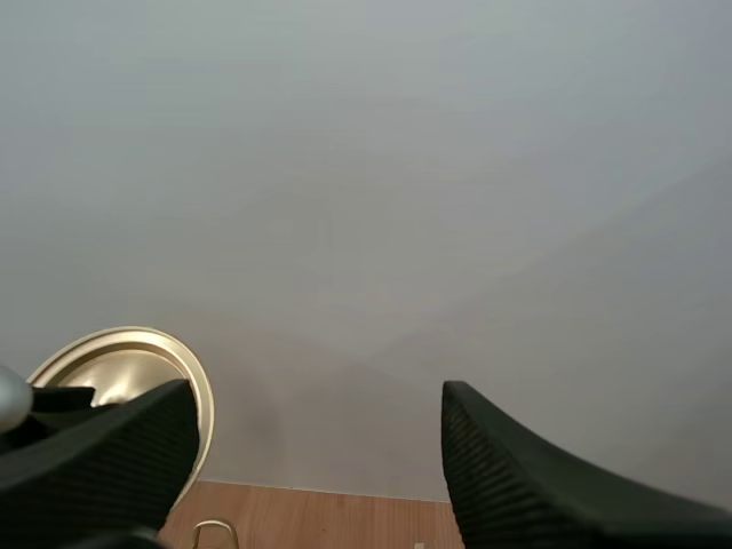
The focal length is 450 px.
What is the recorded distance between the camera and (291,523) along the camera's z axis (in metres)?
0.605

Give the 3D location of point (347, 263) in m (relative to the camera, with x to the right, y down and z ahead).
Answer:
(-0.020, -0.014, 0.403)

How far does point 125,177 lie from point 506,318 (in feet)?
1.190

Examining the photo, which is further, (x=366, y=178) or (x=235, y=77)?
(x=366, y=178)

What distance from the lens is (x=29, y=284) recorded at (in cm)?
46.4

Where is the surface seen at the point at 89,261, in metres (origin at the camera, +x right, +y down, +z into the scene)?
(-0.276, -0.018, 0.435)

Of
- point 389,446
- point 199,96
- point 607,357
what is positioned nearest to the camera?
point 199,96

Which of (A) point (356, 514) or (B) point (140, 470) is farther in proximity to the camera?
(A) point (356, 514)

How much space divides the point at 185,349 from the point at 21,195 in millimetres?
209

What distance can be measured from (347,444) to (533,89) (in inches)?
18.03

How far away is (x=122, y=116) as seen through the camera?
1.120 ft

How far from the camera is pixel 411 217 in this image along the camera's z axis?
368mm

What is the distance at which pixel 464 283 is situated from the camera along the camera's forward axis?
0.402 m

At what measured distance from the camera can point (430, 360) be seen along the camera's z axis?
18.34 inches

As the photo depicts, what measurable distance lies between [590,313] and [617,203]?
11.4 cm

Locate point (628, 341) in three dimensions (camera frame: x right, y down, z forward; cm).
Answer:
(24.9, 6.0, 42.2)

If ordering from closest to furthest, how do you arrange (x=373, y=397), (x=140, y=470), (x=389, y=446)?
(x=140, y=470), (x=373, y=397), (x=389, y=446)

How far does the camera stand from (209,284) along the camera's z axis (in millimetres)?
434

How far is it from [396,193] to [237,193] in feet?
0.437

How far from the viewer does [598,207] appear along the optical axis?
34.5cm

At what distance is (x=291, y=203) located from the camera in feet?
1.217

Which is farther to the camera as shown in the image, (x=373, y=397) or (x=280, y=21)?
(x=373, y=397)

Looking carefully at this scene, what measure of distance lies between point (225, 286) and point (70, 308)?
0.193 meters
